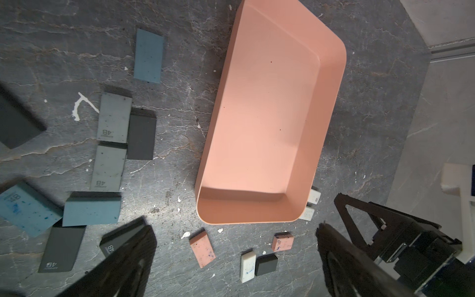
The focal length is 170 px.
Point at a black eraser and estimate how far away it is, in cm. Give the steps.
Position in the image: (61, 251)
Edges: (54, 272), (69, 226)
Apparent span = √((69 − 54)² + (272 − 226)²) = 48 px
True span ≈ 4.4 cm
Distance from the camera = focal length × true span ÷ apparent span = 170 × 4.4 ÷ 48 = 15.6 cm
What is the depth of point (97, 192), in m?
0.174
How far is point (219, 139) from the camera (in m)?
0.222
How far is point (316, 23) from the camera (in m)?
0.222
